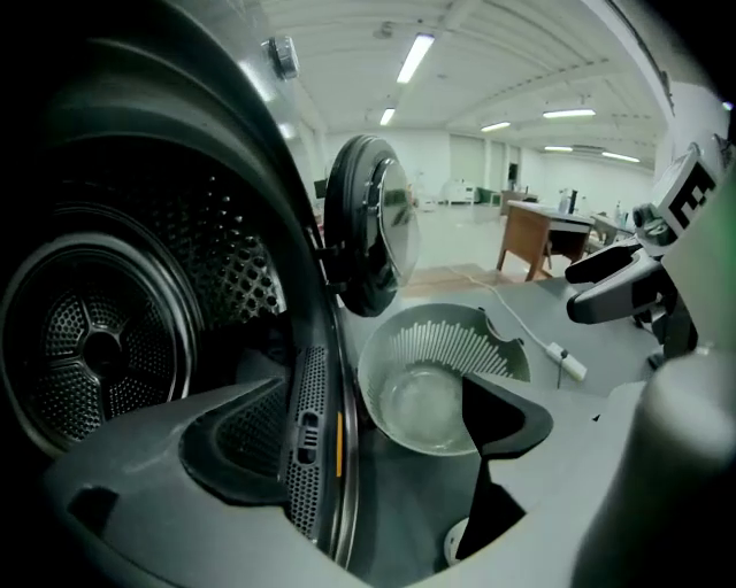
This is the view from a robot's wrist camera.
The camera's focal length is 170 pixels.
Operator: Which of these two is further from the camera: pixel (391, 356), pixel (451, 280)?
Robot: pixel (451, 280)
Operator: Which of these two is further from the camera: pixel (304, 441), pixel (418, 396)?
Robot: pixel (418, 396)
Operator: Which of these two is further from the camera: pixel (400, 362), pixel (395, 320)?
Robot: pixel (400, 362)
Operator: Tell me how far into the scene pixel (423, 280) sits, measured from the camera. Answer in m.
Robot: 1.281 m
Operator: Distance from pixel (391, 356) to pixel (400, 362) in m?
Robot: 0.071 m
